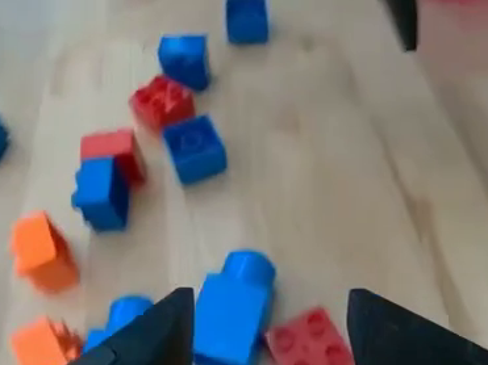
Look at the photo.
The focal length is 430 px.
The blue brick near (234,313) stays put; if you carried the red flat brick near (308,351) there, would you move it right or left across the image?
A. left
B. right
Answer: A. left
Would a 0.05 meters advance along the gripper axis move the fingertips beyond the level of the blue brick near (234,313)?
A. Yes
B. No
Answer: B. No
